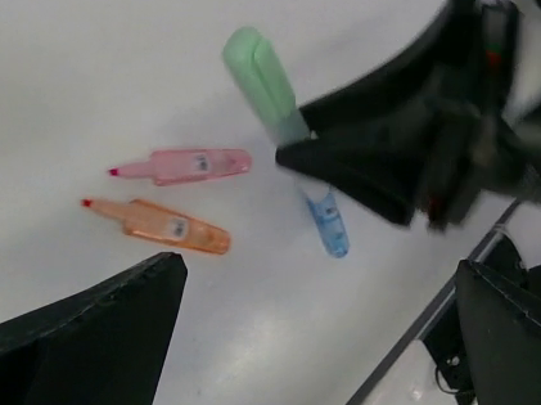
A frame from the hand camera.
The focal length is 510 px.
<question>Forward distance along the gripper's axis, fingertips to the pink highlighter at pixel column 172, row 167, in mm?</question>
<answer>Approx. 189 mm.</answer>
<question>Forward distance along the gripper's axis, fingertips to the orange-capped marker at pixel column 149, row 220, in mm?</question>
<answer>Approx. 147 mm.</answer>
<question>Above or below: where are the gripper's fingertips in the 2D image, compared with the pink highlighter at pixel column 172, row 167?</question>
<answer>The gripper's fingertips appear below the pink highlighter at pixel column 172, row 167 in the 2D image.</answer>
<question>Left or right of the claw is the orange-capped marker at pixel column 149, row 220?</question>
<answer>Left, that's it.</answer>
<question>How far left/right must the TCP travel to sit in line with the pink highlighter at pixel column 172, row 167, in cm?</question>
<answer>Roughly 12.2 cm left for the pink highlighter at pixel column 172, row 167.</answer>
